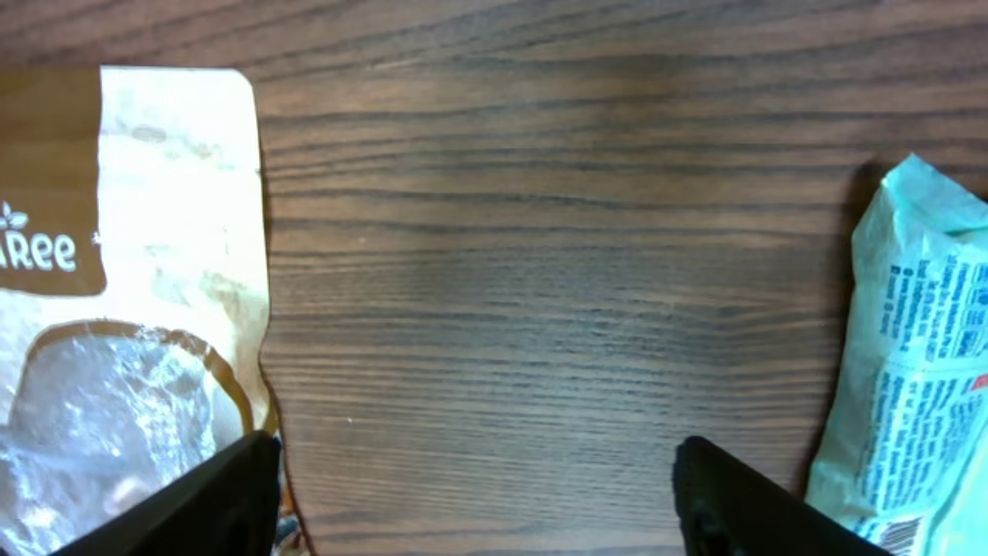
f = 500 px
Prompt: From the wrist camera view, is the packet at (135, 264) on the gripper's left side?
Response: Yes.

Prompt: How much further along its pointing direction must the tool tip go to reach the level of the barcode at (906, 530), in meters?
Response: Around 0.030 meters to go.

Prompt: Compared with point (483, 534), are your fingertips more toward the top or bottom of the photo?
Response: The fingertips are closer to the top edge than point (483, 534).

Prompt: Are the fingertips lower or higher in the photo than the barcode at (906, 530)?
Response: In the photo, the fingertips appear higher than the barcode at (906, 530).

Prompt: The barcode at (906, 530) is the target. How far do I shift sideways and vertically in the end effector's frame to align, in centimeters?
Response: It's 12.1 centimeters to the right and 5.6 centimeters down in the gripper's frame.

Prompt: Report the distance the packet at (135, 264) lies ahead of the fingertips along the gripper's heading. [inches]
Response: Close to 3.4 inches.

